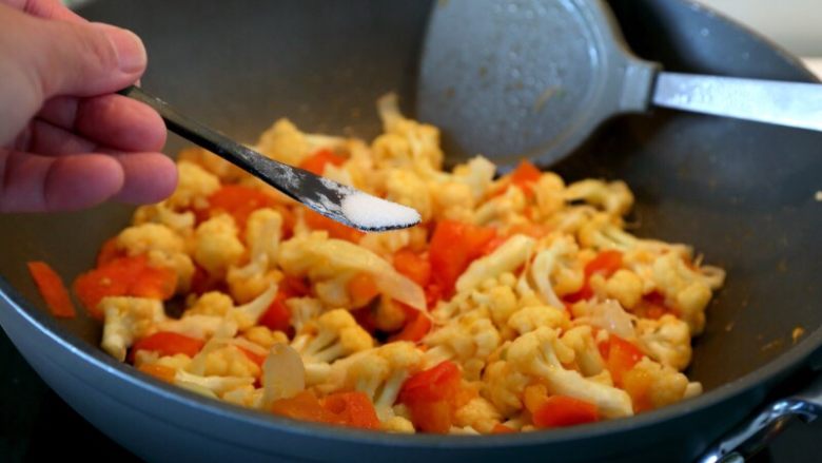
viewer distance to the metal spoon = 428 millimeters.
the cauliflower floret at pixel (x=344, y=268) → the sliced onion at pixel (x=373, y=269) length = 11 millimeters.
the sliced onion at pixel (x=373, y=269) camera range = 507 millimeters.
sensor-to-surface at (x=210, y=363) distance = 465 millimeters.
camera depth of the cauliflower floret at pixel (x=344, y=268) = 505 millimeters.
